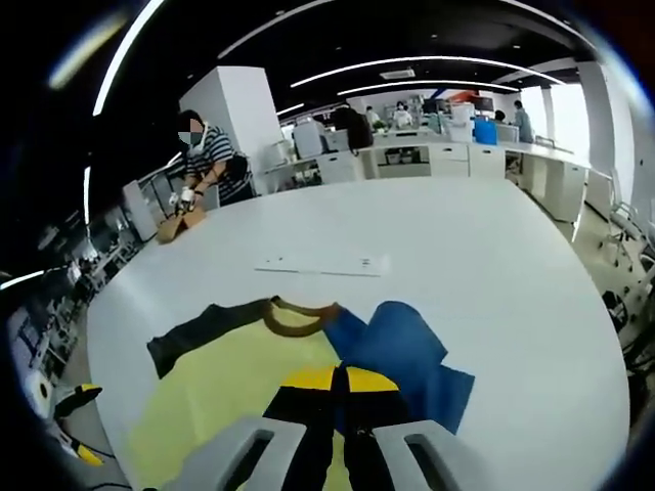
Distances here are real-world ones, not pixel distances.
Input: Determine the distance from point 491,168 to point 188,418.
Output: Approximately 244.2 cm
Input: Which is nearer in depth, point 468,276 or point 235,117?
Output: Point 468,276
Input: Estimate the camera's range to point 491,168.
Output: Approximately 152.9 cm
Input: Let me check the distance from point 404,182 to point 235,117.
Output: Approximately 263.0 cm
